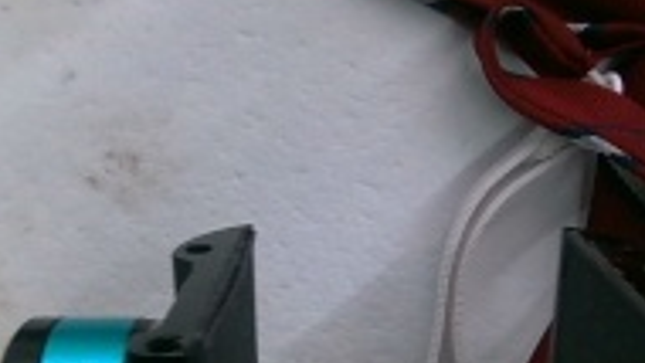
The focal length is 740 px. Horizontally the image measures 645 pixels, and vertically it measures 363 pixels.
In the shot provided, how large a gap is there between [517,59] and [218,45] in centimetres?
5.4

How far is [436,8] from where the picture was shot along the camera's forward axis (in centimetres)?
14.0

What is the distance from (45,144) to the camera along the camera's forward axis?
137mm

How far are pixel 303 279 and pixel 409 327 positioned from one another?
0.021 m

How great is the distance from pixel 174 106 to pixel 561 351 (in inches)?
3.16

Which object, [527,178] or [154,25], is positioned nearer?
[527,178]

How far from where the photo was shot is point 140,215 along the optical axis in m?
0.135

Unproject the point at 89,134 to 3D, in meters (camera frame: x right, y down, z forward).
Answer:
(-0.042, -0.008, 0.137)

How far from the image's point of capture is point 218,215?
135 millimetres

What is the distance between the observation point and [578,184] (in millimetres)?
135

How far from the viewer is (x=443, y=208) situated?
135 millimetres

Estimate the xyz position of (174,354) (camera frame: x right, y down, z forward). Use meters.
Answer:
(-0.014, 0.017, 0.070)

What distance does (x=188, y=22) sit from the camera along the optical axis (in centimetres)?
14.1

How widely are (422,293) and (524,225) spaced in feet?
0.074

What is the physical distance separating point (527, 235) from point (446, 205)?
16 mm

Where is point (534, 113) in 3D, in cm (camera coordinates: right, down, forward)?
(3.4, -1.1, 11.8)

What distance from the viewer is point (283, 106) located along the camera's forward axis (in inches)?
5.43

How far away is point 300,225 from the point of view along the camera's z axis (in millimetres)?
134

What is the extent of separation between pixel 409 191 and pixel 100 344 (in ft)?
0.235
